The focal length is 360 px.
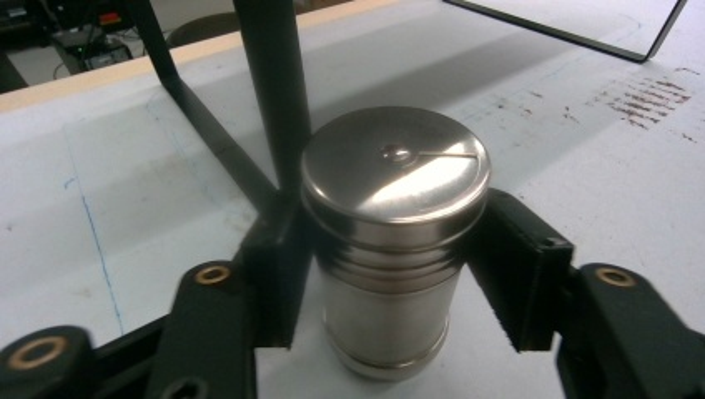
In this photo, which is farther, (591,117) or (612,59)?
(612,59)

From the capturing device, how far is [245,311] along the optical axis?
0.197ft

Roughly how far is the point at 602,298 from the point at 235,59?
1.015ft

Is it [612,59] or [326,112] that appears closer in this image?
[326,112]

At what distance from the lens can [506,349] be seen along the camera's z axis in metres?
0.125

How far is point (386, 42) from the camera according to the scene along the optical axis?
317 mm

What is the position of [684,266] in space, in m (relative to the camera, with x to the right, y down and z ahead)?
(0.136, 0.027, 0.147)

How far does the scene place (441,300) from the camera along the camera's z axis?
0.082 meters

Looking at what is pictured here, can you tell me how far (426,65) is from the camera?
0.926 feet

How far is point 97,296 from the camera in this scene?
0.477 feet

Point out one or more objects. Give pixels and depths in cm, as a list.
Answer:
- upright steel tin (393,250): 6.6 cm

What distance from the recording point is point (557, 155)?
0.199 meters

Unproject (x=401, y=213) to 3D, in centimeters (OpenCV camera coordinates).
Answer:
(0.9, 0.2, 6.3)

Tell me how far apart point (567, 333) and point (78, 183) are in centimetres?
23.2

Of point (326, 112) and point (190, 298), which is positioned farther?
point (326, 112)

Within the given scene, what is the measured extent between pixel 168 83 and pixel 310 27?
148 millimetres

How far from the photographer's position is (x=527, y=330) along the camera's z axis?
74 millimetres

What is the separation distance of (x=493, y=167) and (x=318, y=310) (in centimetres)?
12.1
